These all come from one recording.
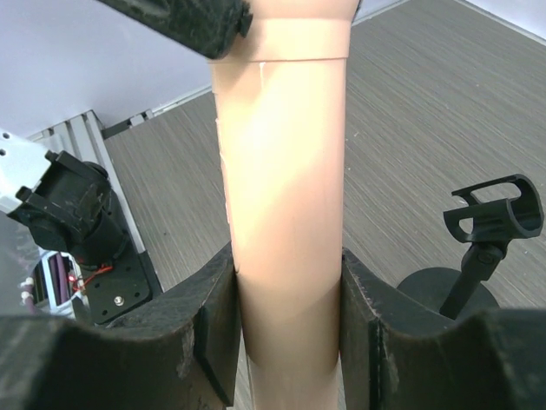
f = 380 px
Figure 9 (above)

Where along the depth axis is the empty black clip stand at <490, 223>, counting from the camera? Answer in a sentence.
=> From where the picture was taken, the empty black clip stand at <490, 223> is about 21.3 centimeters away.
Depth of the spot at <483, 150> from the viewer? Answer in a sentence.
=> The photo places the spot at <483, 150> at a depth of 49.0 centimeters.
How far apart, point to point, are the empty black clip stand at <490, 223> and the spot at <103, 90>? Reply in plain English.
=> Straight-line distance, the empty black clip stand at <490, 223> to the spot at <103, 90>: 66.4 centimeters.
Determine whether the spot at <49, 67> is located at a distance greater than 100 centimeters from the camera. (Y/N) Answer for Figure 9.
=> N
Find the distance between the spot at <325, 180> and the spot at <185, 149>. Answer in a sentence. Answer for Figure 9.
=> Measured point to point, the spot at <325, 180> and the spot at <185, 149> are 52.4 centimeters apart.
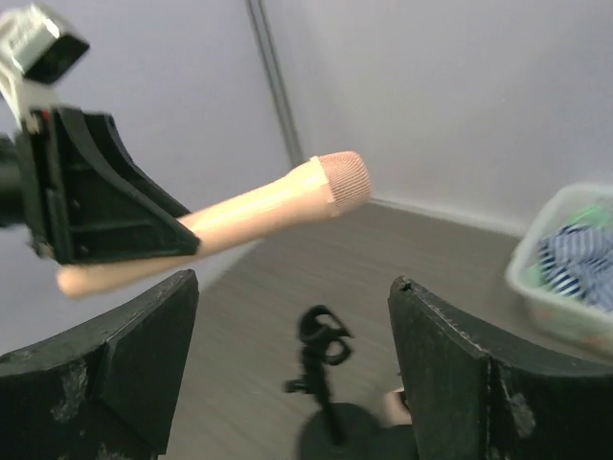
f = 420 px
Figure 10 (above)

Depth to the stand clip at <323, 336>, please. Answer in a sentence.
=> Seen from the camera, the stand clip at <323, 336> lies at a depth of 37.5 centimeters.
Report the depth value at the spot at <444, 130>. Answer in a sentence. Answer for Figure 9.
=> The range from the camera to the spot at <444, 130> is 52.3 centimeters.
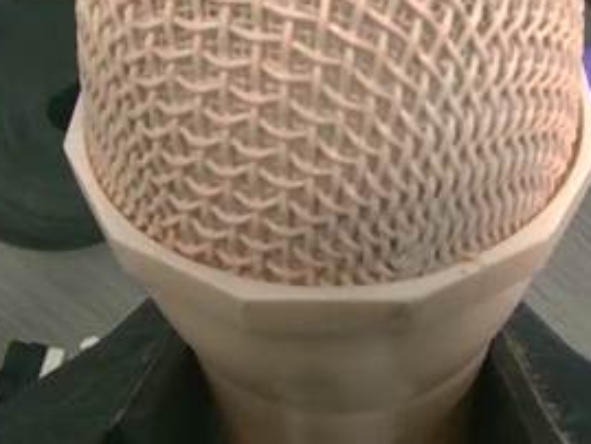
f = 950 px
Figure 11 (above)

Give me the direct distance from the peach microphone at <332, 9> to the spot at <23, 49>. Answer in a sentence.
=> Measured in 3D, the distance from the peach microphone at <332, 9> to the spot at <23, 49> is 34.3 centimeters.
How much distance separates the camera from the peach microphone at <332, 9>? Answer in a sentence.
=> The z-distance from the camera to the peach microphone at <332, 9> is 7.5 centimeters.
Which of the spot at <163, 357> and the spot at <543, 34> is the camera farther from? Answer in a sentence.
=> Between the spot at <163, 357> and the spot at <543, 34>, the object deeper in the scene is the spot at <163, 357>.
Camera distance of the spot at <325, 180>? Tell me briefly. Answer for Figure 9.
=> The spot at <325, 180> sits 9.4 centimeters from the camera.
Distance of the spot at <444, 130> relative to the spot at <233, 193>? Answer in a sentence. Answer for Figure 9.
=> The distance from the spot at <233, 193> to the spot at <444, 130> is 50.7 centimeters.
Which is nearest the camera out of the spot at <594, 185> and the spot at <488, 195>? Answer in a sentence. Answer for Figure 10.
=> Comparing how far the spot at <594, 185> and the spot at <488, 195> are from the camera, the nearer is the spot at <594, 185>.
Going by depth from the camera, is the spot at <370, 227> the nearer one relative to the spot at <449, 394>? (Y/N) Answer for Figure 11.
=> Y
